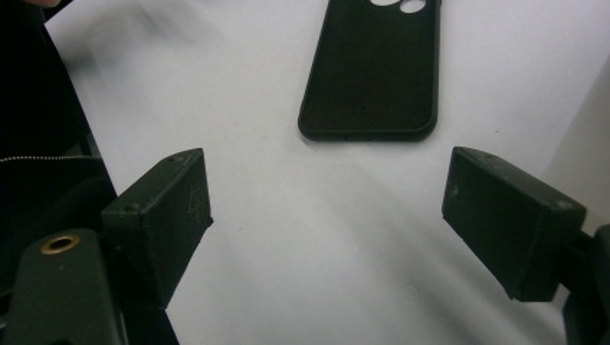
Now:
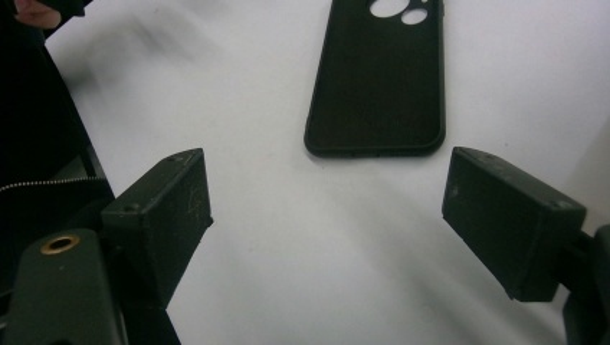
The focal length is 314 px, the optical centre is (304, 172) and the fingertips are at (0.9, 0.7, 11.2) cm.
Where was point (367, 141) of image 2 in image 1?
[360, 125]
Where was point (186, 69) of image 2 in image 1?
[185, 53]
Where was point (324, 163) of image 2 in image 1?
[317, 146]
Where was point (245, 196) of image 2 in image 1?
[238, 178]
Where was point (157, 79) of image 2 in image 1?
[156, 62]
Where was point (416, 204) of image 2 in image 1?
[408, 189]
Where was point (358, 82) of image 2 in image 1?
[354, 68]
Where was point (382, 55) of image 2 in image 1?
[379, 42]
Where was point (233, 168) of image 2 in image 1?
[228, 150]
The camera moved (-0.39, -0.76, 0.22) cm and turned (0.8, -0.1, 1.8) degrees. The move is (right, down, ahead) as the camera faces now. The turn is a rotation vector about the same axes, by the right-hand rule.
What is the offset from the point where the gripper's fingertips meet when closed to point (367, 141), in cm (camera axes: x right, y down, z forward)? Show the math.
In image 1: (360, 125)
Lens distortion: small
Without the rotation = (360, 125) rotated by (-0.8, 0.1, -1.8) degrees = (359, 128)
Parallax in y = 128 − 141 = -13 px
Pixels from centre = 128 − 172 = -44 px
Depth = (focal length × move down − pixels from centre × move ahead) / parallax = (314 × (-0.76) − (-44) × 0.22) / (-13) = (-238.64 − (-9.68)) / (-13) = -228.96 / (-13) = 17.6 cm
Right of the camera = (x − centre x) × depth / focal length = (367 − 304) × 17.6 / 314 = 3.5 cm
Down from the camera = (y − centre y) × depth / focal length = (141 − 172) × 17.6 / 314 = -1.7 cm
Offset = (right, down, depth) − fingertips = (3.5, -1.7, 17.6) − (0.9, 0.7, 11.2) = (2.6, -2.4, 6.4) cm
Between the fingers? no
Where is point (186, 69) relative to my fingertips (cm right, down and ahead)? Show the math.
In image 1: (185, 53)
Lens distortion: small
Without the rotation = (185, 53) rotated by (-0.8, 0.1, -1.8) degrees = (183, 62)
Parallax in y = 62 − 69 = -7 px, too small to triangulate
Estimated depth ≈ 28.5 cm
Right of the camera = (x − centre x) × depth / focal length = (186 − 304) × 28.5 / 314 = -10.7 cm
Down from the camera = (y − centre y) × depth / focal length = (69 − 172) × 28.5 / 314 = -9.3 cm
Offset = (right, down, depth) − fingertips = (-10.7, -9.3, 28.5) − (0.9, 0.7, 11.2) = (-11.6, -10.0, 17.3) cm
Between the fingers? no
